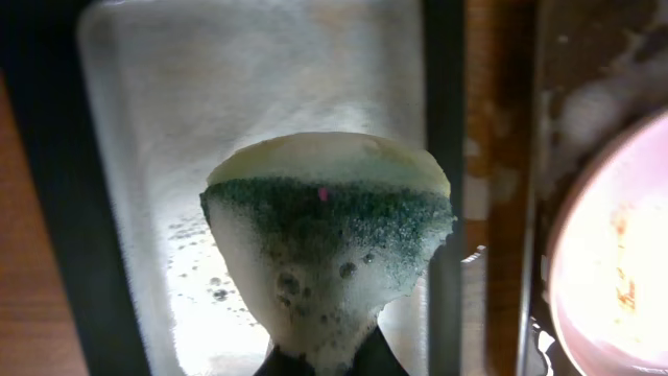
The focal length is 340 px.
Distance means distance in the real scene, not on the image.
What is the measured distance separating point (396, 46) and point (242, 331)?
18.4cm

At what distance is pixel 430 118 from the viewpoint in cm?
17.2

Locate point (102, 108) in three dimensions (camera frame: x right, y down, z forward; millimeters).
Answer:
(-123, -43, 178)

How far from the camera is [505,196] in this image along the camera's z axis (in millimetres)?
187

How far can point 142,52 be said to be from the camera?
171 mm

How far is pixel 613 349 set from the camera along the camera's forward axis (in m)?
0.202

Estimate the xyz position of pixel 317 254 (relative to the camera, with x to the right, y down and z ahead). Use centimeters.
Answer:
(-0.4, 1.4, 7.2)

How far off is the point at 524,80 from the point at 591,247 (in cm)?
10.0

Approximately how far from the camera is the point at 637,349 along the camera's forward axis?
0.203 metres

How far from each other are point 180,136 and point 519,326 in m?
0.225

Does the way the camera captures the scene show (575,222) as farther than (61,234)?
Yes

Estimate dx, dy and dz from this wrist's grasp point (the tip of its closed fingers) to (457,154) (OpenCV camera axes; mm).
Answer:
(64, -51, 78)

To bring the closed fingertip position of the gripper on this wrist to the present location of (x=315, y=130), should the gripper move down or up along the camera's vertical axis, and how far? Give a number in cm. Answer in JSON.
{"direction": "up", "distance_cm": 6.4}

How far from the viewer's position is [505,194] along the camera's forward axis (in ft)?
0.614

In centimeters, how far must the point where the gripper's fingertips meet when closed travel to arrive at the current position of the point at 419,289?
11.5

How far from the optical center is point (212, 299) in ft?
0.662

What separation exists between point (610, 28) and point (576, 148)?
0.059 meters

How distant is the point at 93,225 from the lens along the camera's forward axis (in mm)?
177

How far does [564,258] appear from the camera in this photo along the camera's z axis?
7.35 inches

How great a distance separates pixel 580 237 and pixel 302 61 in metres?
0.179

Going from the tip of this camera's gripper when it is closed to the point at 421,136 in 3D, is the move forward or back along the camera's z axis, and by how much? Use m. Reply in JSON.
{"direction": "forward", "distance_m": 0.081}

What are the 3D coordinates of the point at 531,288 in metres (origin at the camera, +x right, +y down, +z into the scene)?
(0.113, 0.058, 0.193)
